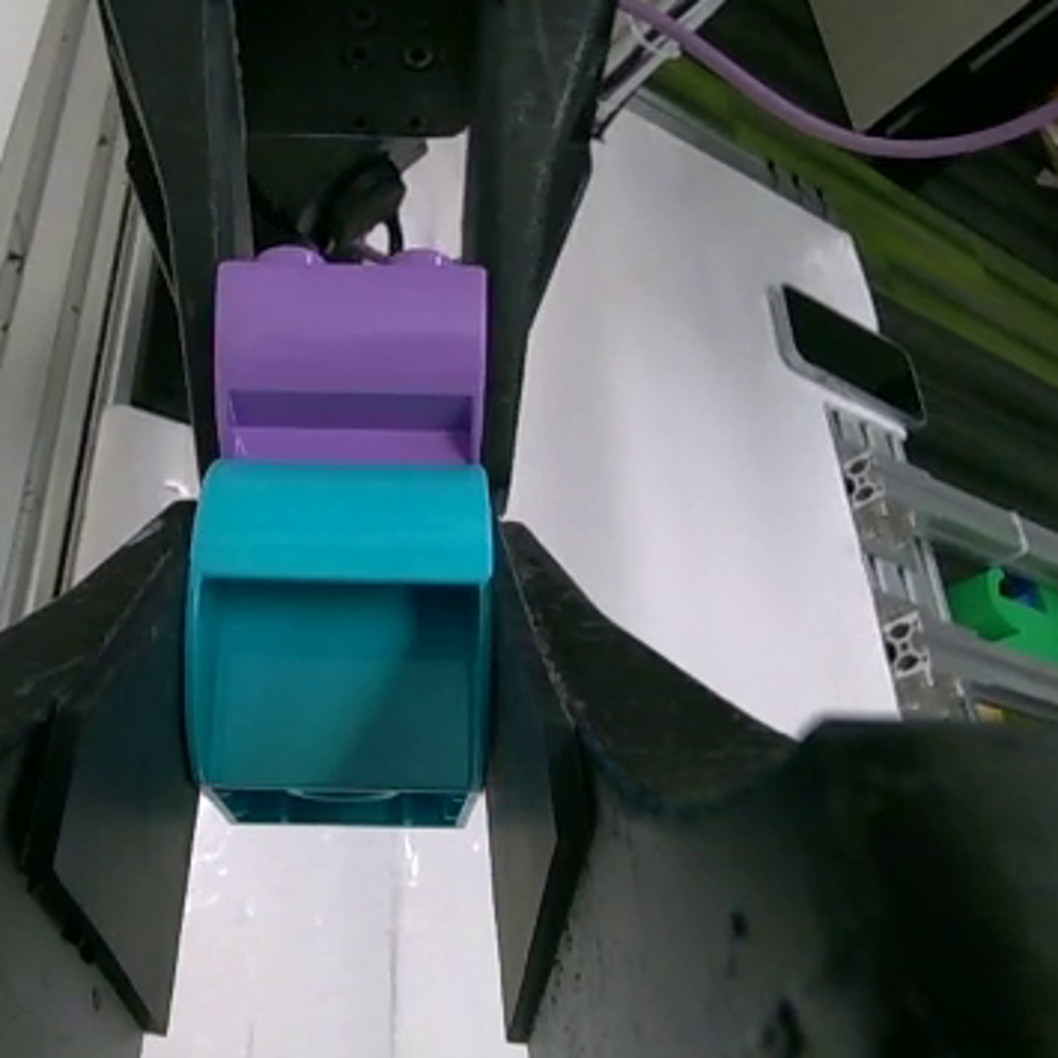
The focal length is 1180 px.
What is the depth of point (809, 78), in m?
3.385
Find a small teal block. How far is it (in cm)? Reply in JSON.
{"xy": [338, 576], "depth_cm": 12.0}
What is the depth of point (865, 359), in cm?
87.7
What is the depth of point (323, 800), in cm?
13.0
